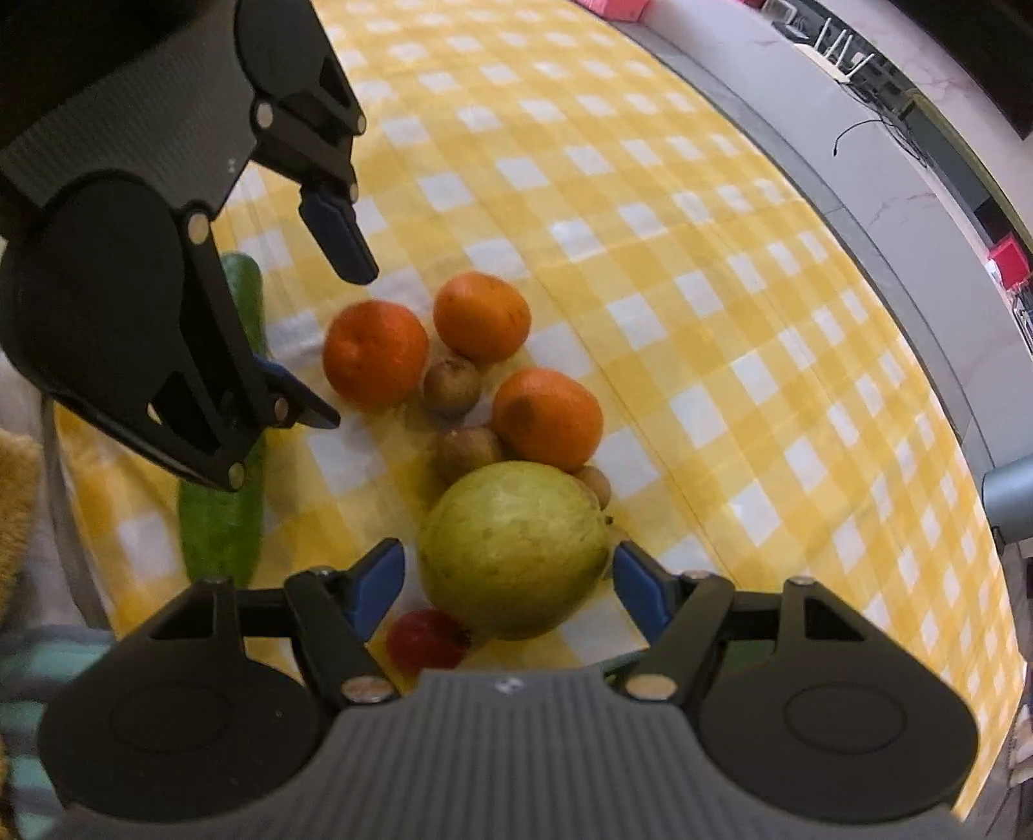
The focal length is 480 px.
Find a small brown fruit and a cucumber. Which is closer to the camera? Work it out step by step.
Small brown fruit: pixel (450, 383), depth ~ 19.8 cm
Cucumber: pixel (220, 526), depth ~ 15.0 cm
Depths: 15.0 < 19.8
Closer to the camera: cucumber
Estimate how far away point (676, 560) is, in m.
0.217
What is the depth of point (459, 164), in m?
0.270
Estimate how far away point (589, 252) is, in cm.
26.6
